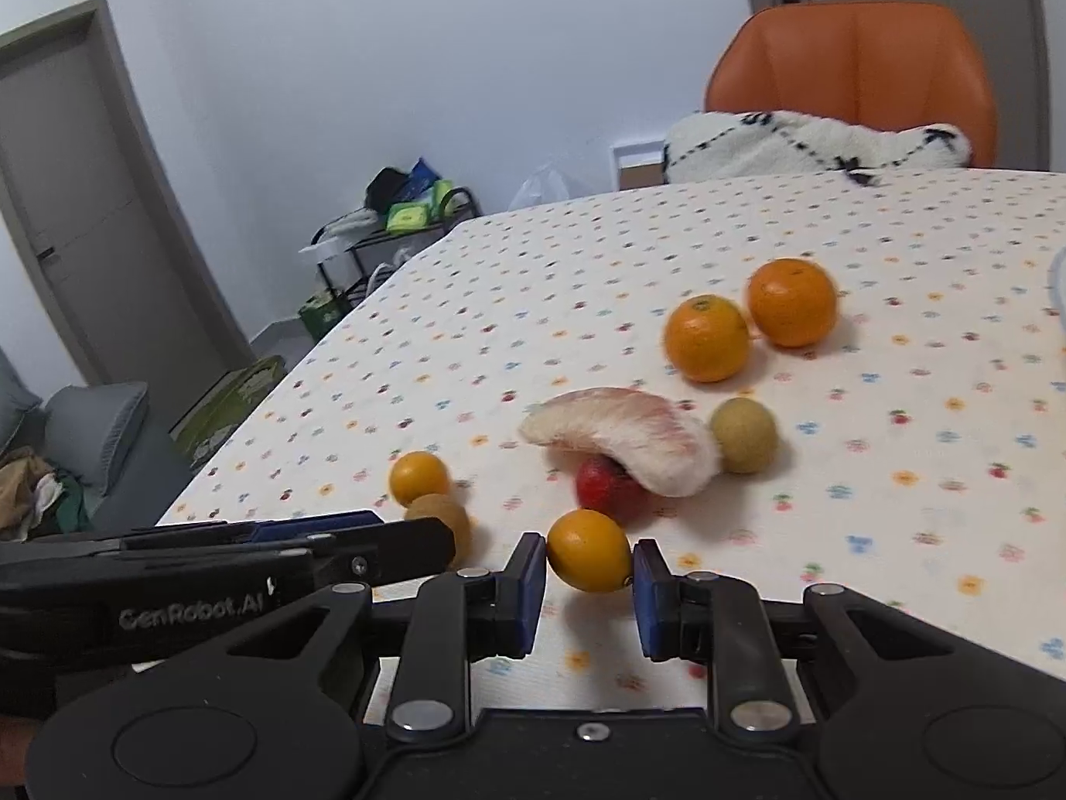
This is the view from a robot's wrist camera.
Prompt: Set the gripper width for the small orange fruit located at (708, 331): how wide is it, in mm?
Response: 37 millimetres.

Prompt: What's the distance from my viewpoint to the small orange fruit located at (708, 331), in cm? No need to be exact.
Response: 24 centimetres.

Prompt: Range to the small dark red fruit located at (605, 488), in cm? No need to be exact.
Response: 19 centimetres.

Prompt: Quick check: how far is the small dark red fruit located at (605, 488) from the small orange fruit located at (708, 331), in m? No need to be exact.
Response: 0.09 metres.

